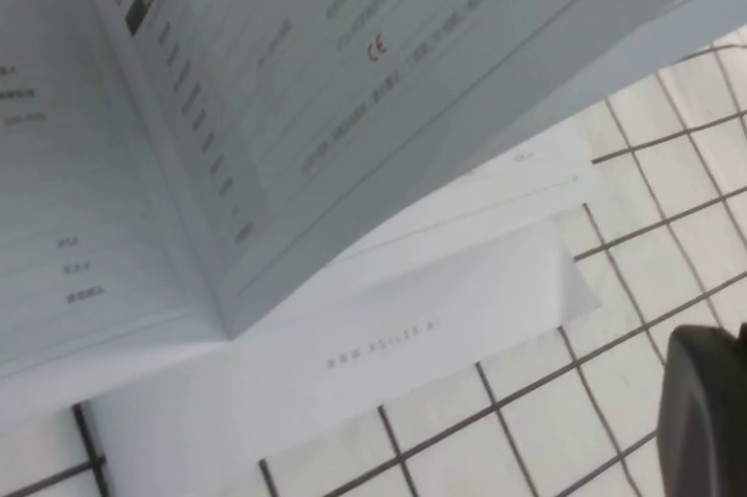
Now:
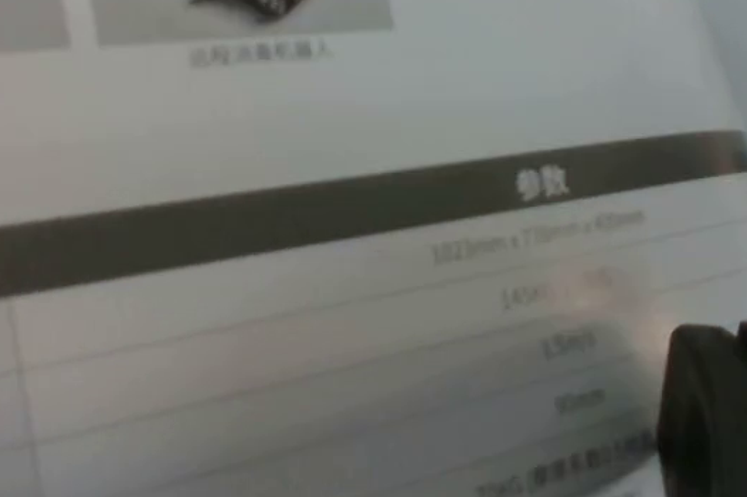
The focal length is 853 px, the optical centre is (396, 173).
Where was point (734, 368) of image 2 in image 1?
on the gripper
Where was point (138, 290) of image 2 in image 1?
out of view
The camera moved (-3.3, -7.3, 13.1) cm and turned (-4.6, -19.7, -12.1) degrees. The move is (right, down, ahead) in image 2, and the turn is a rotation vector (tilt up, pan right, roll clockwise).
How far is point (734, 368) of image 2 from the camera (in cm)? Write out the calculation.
Same point in image 1: it moves with the camera, so can't triangulate
Depth ≈ 9.6 cm
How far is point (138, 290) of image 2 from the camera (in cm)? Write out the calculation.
Same point in image 1: out of view, so can't triangulate
Depth ≈ 11.0 cm
